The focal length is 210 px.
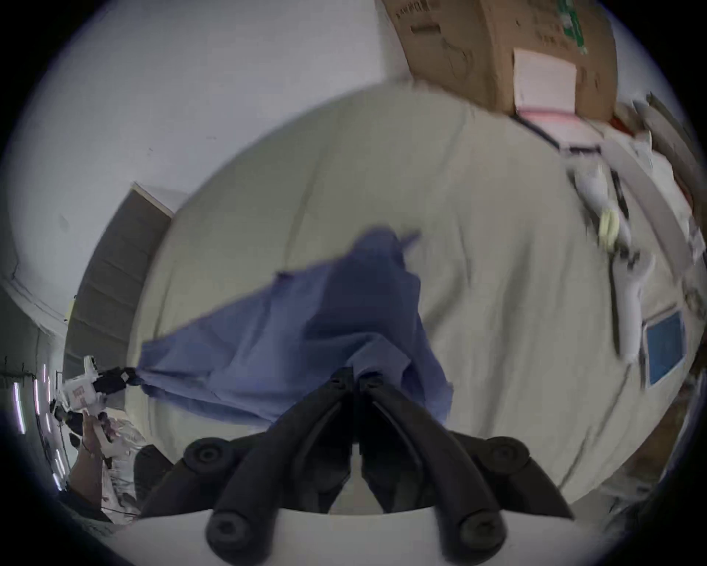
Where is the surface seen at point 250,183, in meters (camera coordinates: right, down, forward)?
(-0.274, -0.267, 0.475)

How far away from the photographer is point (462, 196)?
0.220 m

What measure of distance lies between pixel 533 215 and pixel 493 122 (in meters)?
0.257

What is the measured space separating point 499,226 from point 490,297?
0.086 metres

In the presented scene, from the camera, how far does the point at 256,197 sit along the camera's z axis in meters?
0.413

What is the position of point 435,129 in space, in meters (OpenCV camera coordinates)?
(0.152, -0.286, 0.301)

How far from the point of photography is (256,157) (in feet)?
1.895

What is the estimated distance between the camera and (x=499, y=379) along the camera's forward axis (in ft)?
0.441

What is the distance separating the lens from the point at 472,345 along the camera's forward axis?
15.6 cm

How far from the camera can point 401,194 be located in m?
0.254

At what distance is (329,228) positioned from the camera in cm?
27.3

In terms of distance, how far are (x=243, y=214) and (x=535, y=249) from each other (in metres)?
0.504

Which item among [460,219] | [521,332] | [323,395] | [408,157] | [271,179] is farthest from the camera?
[271,179]

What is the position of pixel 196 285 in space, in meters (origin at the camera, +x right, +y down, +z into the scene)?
(-0.335, 0.005, 0.367)

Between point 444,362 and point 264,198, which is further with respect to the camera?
point 264,198

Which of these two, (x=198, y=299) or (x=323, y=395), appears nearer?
(x=323, y=395)

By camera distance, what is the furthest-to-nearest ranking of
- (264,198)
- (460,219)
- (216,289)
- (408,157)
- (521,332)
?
(264,198) > (216,289) > (408,157) > (460,219) > (521,332)

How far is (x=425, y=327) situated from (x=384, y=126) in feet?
1.353

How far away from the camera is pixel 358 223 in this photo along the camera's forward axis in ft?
0.848

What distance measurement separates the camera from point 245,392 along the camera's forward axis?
20.5cm

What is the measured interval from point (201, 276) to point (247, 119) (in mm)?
794

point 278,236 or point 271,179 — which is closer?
point 278,236

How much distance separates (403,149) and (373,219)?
0.542ft
